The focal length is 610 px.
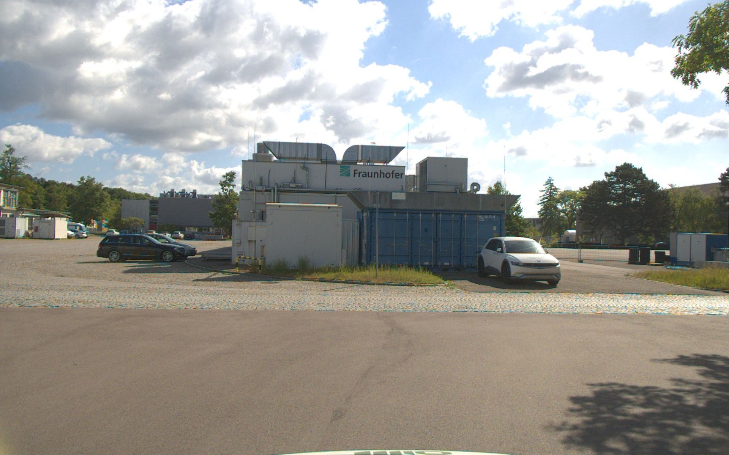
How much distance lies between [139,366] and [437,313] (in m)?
7.09

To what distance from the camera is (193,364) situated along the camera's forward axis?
701 cm

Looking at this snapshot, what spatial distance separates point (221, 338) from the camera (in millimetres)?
8938

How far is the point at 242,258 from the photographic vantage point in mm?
28976

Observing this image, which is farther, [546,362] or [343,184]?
[343,184]

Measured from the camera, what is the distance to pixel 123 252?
3308 centimetres

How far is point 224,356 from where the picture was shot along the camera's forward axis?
7.56 meters

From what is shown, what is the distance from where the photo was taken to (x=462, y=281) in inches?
888

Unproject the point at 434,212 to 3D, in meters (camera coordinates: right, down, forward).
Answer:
(2.74, -0.45, 26.41)

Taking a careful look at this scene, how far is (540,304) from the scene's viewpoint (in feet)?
49.6

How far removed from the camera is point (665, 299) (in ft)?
56.9

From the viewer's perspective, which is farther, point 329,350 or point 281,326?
point 281,326

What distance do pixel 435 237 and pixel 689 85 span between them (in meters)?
16.6

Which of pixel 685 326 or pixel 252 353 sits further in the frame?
pixel 685 326

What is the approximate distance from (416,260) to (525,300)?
34.0ft

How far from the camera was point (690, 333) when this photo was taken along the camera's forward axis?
1082 cm

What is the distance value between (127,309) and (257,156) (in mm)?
24310

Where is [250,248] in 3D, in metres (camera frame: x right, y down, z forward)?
(-5.71, 1.11, 29.07)

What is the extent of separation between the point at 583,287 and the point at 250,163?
1808 centimetres

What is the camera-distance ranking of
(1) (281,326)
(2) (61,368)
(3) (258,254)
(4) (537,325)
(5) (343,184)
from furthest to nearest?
(5) (343,184)
(3) (258,254)
(4) (537,325)
(1) (281,326)
(2) (61,368)

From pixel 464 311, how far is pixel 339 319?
126 inches

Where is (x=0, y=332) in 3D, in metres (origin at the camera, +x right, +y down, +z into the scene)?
(-5.53, 1.55, 9.16)

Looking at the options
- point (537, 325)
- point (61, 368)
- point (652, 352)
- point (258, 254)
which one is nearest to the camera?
point (61, 368)
